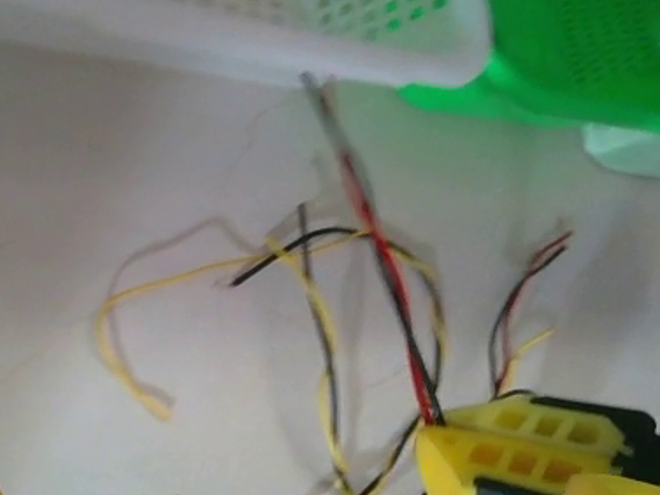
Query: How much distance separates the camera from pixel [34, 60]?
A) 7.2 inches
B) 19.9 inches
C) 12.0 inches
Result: C)
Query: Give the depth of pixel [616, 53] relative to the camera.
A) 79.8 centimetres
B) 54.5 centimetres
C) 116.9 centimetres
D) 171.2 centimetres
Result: B)
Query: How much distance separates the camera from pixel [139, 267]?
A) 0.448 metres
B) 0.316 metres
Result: B)
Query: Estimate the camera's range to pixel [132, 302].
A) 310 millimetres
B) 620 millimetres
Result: A)
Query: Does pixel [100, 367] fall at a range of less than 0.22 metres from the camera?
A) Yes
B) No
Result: B)
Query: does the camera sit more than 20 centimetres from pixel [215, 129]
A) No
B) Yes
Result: B)
